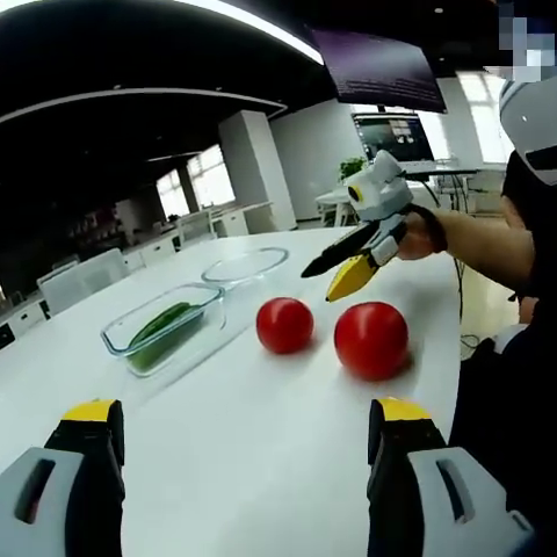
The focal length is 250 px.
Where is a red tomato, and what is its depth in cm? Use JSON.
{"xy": [284, 318], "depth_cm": 26.3}
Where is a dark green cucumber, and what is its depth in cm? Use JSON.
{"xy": [150, 354], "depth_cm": 30.7}
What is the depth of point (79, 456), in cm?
5.1
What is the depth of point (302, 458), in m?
0.15
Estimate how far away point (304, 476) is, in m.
0.13
